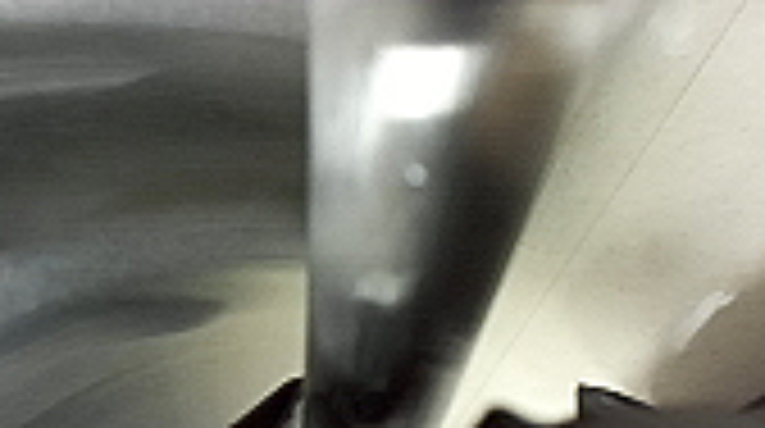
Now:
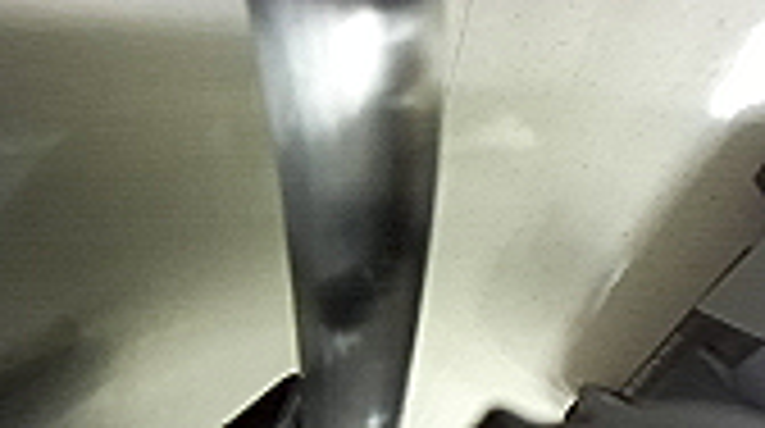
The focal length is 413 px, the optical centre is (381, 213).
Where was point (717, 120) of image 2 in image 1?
out of view
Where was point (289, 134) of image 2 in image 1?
moved
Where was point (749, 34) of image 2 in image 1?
out of view
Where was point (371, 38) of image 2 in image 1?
moved
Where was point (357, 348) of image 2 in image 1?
moved
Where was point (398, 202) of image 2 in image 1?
on the gripper
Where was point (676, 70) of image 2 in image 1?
out of view
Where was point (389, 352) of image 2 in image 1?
on the gripper
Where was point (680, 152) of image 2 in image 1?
out of view
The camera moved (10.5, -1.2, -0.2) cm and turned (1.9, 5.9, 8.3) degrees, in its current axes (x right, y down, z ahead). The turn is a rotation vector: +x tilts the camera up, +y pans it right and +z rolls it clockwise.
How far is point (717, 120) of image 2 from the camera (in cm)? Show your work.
In image 1: out of view, so can't triangulate
Depth by eye ≈ 58.8 cm
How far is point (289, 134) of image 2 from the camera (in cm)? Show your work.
In image 1: it moved, so can't triangulate
Depth by eye ≈ 7.8 cm
